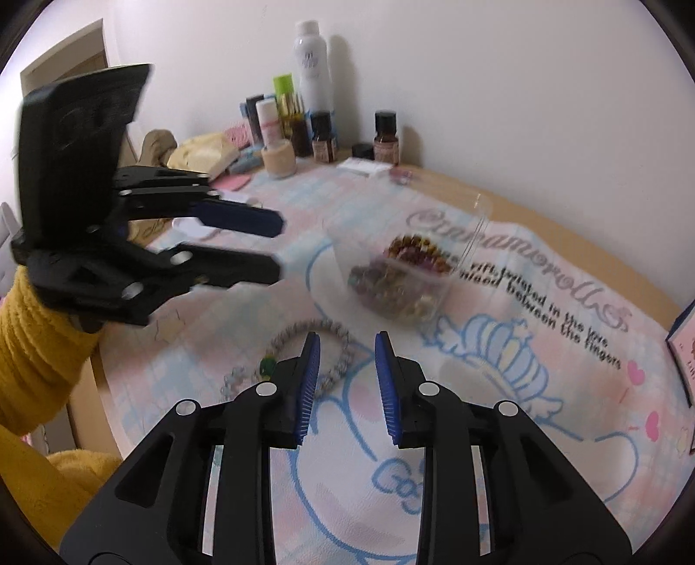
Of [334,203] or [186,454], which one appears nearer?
[186,454]

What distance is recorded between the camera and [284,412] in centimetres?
7.1

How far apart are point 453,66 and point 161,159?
0.829 m

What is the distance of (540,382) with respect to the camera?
0.143m

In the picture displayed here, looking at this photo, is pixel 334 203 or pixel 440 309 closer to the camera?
pixel 440 309

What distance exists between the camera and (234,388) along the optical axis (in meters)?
0.165

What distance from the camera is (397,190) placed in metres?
0.315

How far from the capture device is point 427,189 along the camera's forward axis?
32.0cm

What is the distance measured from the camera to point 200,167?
35.8 cm

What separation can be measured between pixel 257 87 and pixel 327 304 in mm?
529

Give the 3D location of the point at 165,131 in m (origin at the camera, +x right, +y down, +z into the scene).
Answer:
(-0.634, -0.506, 0.678)

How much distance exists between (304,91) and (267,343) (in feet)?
1.224

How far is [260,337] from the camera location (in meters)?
0.192

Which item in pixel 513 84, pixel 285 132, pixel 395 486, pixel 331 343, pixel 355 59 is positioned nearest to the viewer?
pixel 395 486

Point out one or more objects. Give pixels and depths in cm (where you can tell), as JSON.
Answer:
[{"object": "clear plastic box", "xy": [404, 283]}, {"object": "printed cloth", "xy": [543, 417], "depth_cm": 12.6}, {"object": "white bead bracelet", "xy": [324, 326]}]

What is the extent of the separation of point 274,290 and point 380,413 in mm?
133

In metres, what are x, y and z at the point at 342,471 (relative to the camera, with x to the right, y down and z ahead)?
(-0.002, 0.113, 0.124)

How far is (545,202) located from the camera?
0.889 ft
